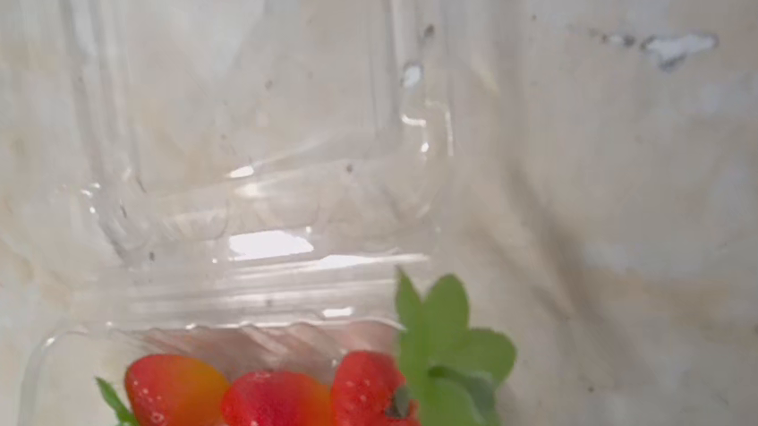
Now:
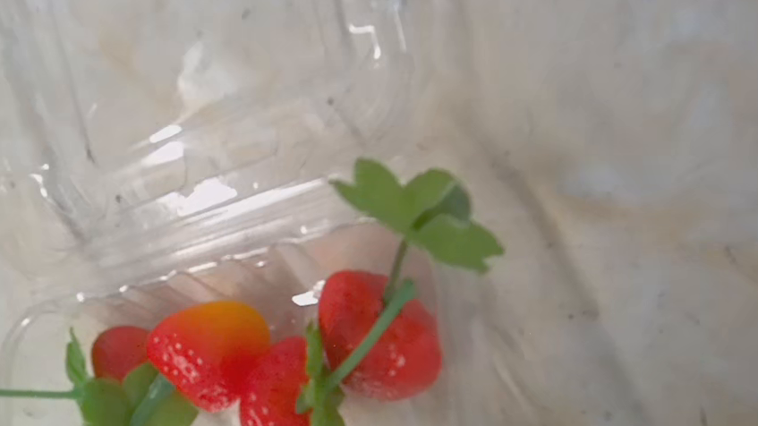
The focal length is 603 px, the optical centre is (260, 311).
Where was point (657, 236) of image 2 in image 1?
[681, 313]
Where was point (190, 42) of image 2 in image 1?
[217, 110]
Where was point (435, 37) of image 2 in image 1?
[451, 109]
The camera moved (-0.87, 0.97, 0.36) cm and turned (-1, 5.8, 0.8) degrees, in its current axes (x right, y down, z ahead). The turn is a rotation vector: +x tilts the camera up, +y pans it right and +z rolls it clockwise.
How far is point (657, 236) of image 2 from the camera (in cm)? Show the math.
Same point in image 1: (681, 313)
Lens distortion: small
With the camera's turn undone = (681, 313) rotated by (1, -5.8, -0.8) degrees = (596, 298)
Parallax in y = 298 − 236 = 62 px
Pixels from centre = 298 − 311 = -13 px
Depth = (focal length × move down − pixels from centre × move ahead) ÷ parallax = (603 × 0.97 − (-13) × 0.36) ÷ 62 = (584.91 − (-4.68)) ÷ 62 = 589.59 ÷ 62 = 9.5 cm
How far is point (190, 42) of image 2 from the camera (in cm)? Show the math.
Same point in image 1: (217, 110)
Lens distortion: small, but non-square pixels can throw off triangulation
Depth ≈ 12.9 cm
